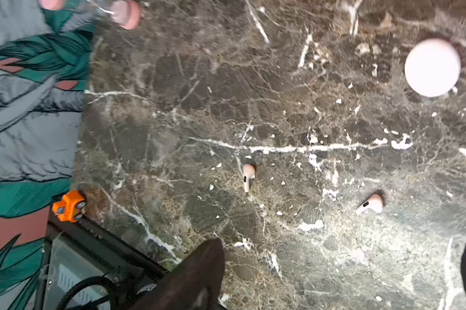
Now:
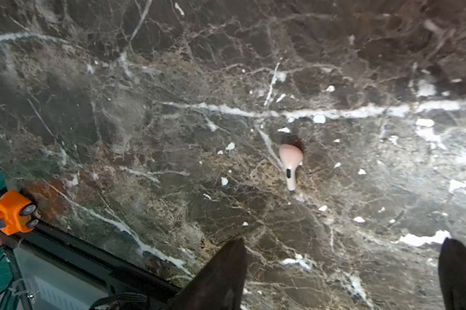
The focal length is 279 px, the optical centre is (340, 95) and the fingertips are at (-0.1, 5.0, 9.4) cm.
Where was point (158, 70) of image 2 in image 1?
[191, 119]
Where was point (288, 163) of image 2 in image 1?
[246, 174]
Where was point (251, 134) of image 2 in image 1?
[231, 158]
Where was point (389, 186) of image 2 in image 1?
[295, 191]
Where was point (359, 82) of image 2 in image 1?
[285, 133]
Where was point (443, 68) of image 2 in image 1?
[320, 129]
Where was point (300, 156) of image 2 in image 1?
[253, 171]
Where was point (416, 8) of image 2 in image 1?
[311, 101]
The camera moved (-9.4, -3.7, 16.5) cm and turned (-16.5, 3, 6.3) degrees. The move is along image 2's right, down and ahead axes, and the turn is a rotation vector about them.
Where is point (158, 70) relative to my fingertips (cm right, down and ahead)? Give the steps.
Same point in image 1: (191, 119)
Lens distortion: small, but non-square pixels can throw off triangulation
Depth by eye ~ 21.0 cm
Right of the camera = (x - centre x) * depth / focal length = (158 - 340) * 21.0 / 279 = -13.7 cm
Down from the camera = (y - centre y) * depth / focal length = (70 - 95) * 21.0 / 279 = -1.9 cm
Offset = (right, down, depth) - fingertips = (-13.7, -1.9, 21.0) - (-0.1, 5.0, 9.4) = (-13.6, -6.9, 11.6) cm
Between the fingers? no
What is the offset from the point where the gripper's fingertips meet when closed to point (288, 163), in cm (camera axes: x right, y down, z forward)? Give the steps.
Same point in image 1: (246, 174)
Lens distortion: small, but non-square pixels can throw off triangulation
Depth by eye ~ 18.4 cm
Right of the camera ~ -3.5 cm
Down from the camera ~ 4.2 cm
Offset = (right, down, depth) - fingertips = (-3.5, 4.2, 18.4) - (-0.1, 5.0, 9.4) = (-3.4, -0.8, 9.0) cm
Between the fingers? no
